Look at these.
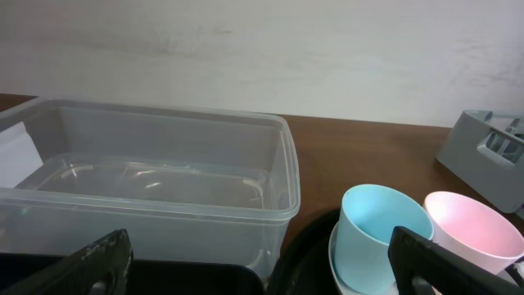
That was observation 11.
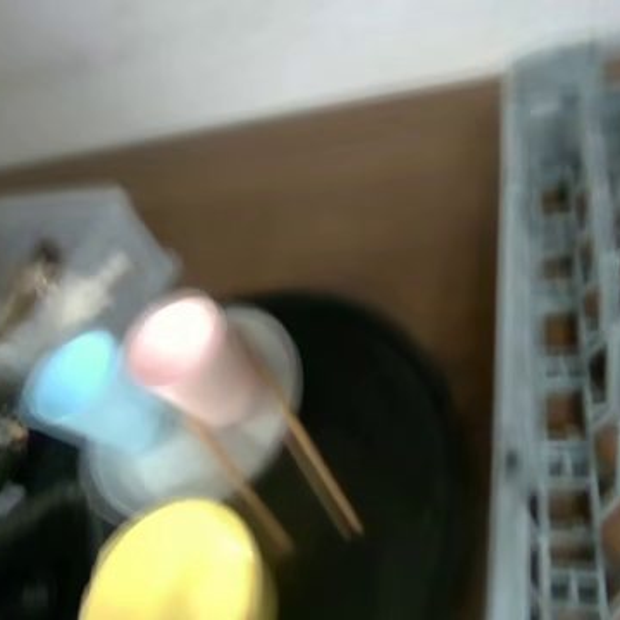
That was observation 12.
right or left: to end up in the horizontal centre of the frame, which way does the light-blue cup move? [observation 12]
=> right
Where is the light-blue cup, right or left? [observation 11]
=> right
